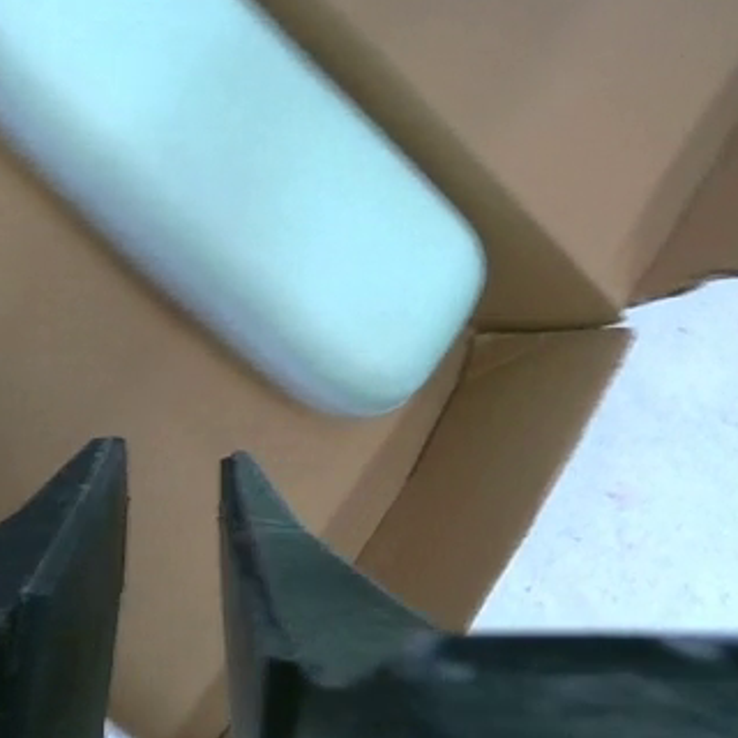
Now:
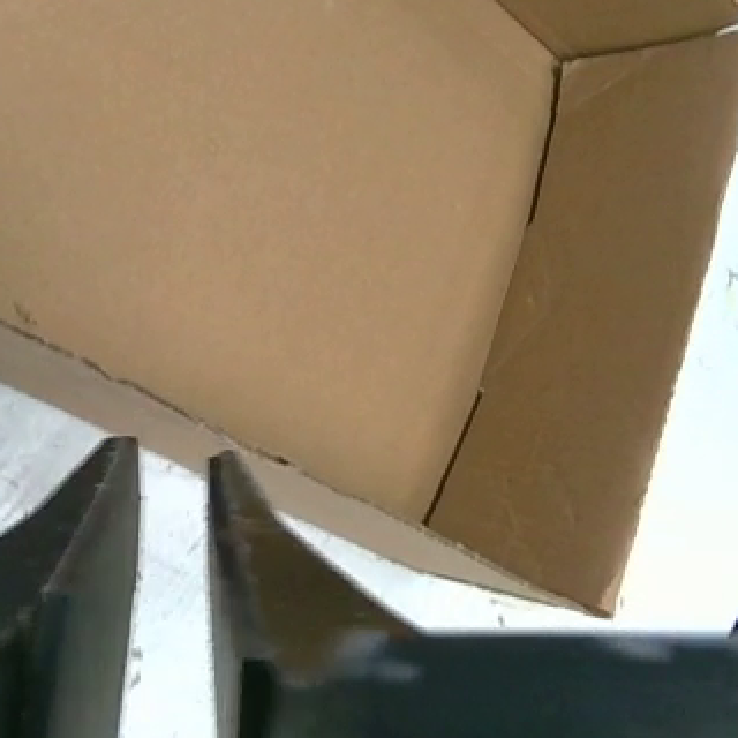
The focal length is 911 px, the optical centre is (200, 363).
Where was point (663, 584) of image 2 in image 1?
hidden
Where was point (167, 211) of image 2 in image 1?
[150, 390]
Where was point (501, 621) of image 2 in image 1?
hidden
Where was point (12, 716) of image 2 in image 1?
on the gripper
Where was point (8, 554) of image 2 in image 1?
on the gripper
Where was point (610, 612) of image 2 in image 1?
hidden
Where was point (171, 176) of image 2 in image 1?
[150, 360]
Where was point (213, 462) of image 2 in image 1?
on the gripper
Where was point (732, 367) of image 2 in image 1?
out of view
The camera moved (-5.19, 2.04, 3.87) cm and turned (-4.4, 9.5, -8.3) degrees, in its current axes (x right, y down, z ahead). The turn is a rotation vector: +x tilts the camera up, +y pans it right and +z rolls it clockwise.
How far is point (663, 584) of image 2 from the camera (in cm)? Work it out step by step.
Same point in image 1: hidden, so can't triangulate
Depth by eye: about 34.3 cm
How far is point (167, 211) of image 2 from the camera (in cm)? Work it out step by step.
Same point in image 1: (150, 390)
Lens distortion: small
Corrected for the turn = (150, 390) rotated by (4.4, -9.5, 8.3) degrees = (-2, 301)
Disparity in x = -2 - 167 = -169 px
Pixels from centre = -2 - 200 = -202 px
Depth = (focal length * move right - pixels from centre * move ahead) / disparity = (911 * (-5.19) - (-202) * 3.87) / (-169) = (-4728.09 - (-781.74)) / (-169) = -3946.35 / (-169) = 23.4 cm
